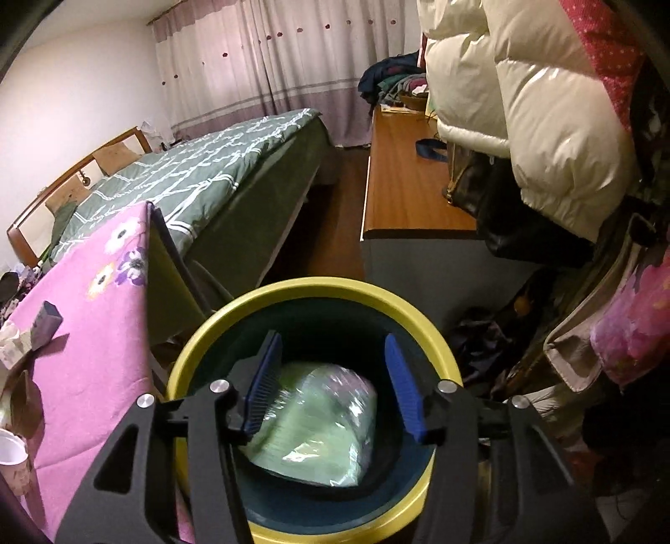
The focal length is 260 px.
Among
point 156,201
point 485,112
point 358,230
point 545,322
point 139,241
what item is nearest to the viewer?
point 485,112

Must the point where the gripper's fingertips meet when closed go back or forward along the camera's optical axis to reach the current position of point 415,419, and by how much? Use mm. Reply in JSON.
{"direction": "back", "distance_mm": 64}

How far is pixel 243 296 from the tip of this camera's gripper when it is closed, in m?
0.135

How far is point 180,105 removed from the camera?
226.0 centimetres

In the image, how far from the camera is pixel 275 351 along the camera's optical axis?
0.103 meters

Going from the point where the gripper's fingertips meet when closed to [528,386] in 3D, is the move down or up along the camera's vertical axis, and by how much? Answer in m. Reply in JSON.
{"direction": "down", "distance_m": 0.174}

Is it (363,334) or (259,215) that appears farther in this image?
(259,215)

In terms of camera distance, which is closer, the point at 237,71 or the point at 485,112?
the point at 485,112

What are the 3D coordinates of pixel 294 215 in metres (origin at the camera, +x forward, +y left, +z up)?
(1.224, 0.184, 0.284)

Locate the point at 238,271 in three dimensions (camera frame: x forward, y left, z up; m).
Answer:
(0.802, 0.306, 0.007)

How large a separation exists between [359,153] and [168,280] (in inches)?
94.68

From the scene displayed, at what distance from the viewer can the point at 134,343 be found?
160 mm

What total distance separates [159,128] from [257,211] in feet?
9.114

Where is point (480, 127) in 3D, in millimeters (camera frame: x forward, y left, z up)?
(189, -144, 142)

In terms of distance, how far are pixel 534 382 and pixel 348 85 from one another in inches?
105.47

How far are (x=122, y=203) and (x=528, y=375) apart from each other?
187.9cm

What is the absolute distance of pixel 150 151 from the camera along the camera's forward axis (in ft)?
7.047

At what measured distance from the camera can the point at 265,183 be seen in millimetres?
976

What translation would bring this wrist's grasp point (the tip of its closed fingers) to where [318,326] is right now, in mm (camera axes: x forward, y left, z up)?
(119, 14, -15)

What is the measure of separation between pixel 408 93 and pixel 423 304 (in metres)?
1.526

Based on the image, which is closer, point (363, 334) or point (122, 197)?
point (363, 334)

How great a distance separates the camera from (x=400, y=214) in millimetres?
512

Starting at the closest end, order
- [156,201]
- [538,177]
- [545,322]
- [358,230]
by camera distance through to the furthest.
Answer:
[538,177] → [545,322] → [156,201] → [358,230]

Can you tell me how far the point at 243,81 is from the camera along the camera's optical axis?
2.105 meters

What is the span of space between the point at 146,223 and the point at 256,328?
23.7 cm

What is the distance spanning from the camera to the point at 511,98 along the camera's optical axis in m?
0.124

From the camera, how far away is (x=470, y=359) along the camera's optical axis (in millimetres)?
521
